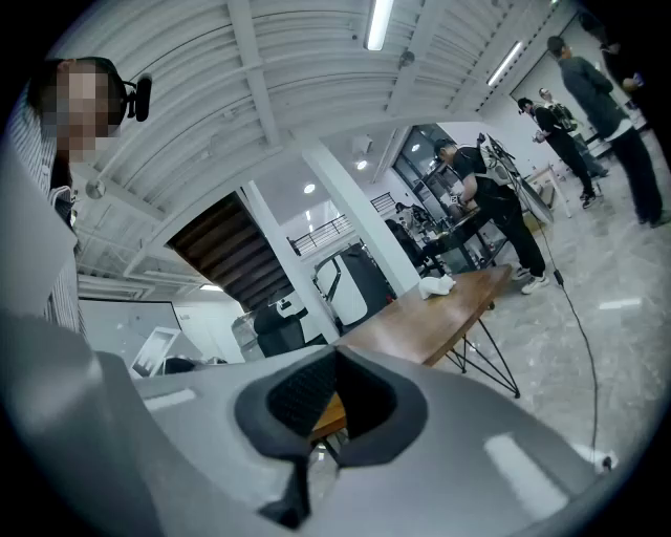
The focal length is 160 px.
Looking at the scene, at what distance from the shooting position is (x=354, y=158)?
19.842ft

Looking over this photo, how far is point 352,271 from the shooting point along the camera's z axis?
6.132 ft

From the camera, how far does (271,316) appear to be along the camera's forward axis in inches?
45.64

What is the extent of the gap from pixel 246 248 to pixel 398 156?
7.463 m

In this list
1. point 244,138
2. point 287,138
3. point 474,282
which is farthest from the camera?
point 287,138

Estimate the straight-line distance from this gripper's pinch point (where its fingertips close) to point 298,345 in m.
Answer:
1.112

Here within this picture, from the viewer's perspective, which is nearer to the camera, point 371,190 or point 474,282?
point 474,282

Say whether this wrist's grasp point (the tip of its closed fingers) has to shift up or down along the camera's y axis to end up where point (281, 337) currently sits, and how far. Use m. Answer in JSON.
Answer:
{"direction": "down", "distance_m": 0.471}

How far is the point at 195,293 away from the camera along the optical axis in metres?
3.095

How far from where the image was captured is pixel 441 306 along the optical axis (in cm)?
52.8

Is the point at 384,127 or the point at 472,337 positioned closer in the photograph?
the point at 472,337

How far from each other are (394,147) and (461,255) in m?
6.640

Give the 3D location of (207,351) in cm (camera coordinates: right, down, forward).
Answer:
(-291.5, 183.1, 268.4)

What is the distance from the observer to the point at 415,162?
5.558 meters

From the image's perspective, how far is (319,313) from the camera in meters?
1.649

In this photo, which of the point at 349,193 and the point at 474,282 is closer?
the point at 474,282

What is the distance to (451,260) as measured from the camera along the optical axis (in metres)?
1.601

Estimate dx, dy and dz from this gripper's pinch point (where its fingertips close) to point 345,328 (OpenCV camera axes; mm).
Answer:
(98, 676, 1771)

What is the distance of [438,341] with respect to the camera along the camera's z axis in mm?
364

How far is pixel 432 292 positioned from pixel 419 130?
6955mm

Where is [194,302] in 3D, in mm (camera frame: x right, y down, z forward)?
(-3570, 819, 3092)

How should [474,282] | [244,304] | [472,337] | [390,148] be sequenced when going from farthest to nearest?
[390,148] → [244,304] → [472,337] → [474,282]

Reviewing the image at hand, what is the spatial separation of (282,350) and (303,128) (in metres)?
2.544

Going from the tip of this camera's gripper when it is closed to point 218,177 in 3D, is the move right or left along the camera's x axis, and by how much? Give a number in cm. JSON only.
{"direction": "left", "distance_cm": 140.7}

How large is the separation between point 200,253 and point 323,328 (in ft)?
7.825

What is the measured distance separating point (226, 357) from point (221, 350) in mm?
200

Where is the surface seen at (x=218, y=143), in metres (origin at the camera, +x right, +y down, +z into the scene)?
(-1.344, -1.425, 1.235)
